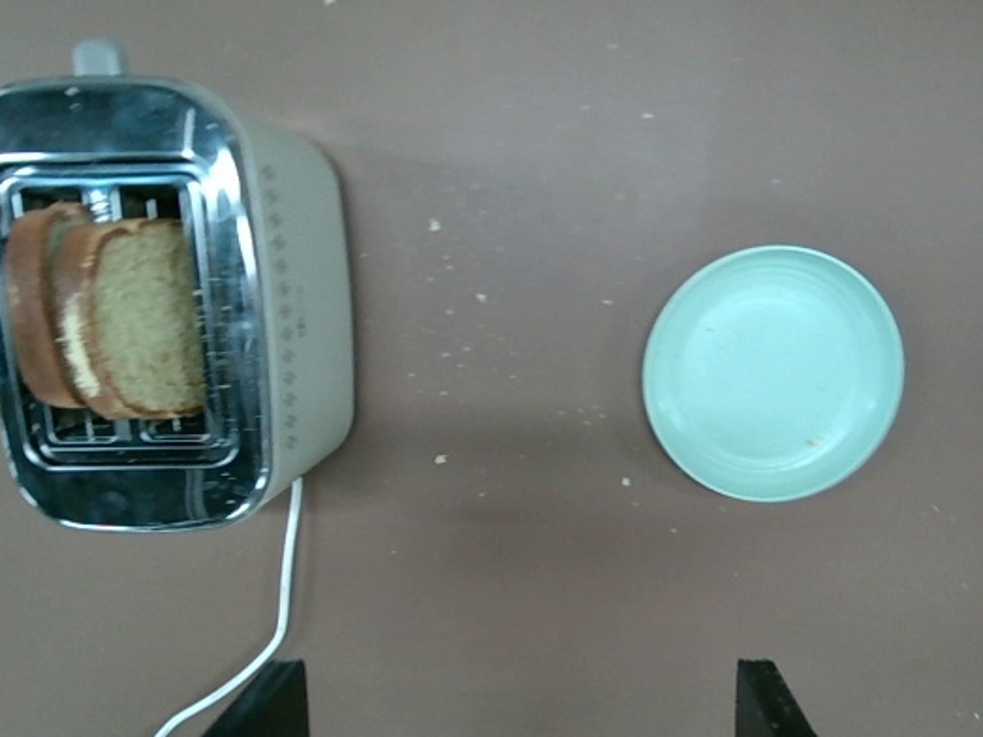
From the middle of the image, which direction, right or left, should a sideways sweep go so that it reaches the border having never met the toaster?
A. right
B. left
A.
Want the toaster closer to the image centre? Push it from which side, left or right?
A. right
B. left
B.
